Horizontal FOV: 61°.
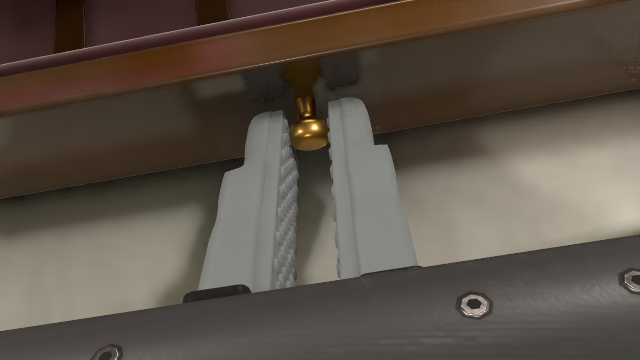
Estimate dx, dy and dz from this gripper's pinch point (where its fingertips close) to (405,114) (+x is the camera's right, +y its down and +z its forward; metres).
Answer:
(0.030, -0.008, 0.014)

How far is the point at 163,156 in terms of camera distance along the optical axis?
185 millimetres

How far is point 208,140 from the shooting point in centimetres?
17.7

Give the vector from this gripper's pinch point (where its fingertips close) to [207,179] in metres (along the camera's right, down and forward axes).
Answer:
(-0.038, 0.014, 0.033)

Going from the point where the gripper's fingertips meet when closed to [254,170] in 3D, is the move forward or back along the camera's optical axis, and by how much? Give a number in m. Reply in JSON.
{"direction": "back", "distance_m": 0.032}

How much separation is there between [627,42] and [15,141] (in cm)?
17.7

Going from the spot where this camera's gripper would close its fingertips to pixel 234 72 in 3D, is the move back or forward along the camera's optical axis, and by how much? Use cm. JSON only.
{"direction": "back", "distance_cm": 2.5}

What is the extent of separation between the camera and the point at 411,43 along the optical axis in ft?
0.450

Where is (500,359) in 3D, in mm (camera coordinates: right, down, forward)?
(21, 21, 64)

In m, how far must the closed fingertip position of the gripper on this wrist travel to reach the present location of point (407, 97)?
0.031

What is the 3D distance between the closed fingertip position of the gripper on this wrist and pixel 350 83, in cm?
2.0

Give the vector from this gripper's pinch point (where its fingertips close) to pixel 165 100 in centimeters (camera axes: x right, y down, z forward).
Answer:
(-4.0, -0.8, -1.6)

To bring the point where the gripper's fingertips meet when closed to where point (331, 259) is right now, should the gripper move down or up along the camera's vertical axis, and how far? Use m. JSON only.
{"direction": "down", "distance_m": 0.040}

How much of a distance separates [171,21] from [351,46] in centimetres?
9.4

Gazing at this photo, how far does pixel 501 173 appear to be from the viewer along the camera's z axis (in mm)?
183

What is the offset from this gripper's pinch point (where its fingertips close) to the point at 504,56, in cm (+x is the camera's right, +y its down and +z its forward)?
(5.3, -2.0, -1.4)

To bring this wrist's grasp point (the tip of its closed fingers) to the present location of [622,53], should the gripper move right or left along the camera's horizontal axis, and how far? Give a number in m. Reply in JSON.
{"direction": "right", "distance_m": 0.090}

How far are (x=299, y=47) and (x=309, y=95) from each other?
21 millimetres

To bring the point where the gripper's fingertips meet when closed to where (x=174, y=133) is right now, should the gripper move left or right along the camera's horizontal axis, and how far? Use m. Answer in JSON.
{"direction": "left", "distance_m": 0.043}

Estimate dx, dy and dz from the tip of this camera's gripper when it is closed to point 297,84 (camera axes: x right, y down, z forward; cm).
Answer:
(-0.4, -1.2, -1.5)
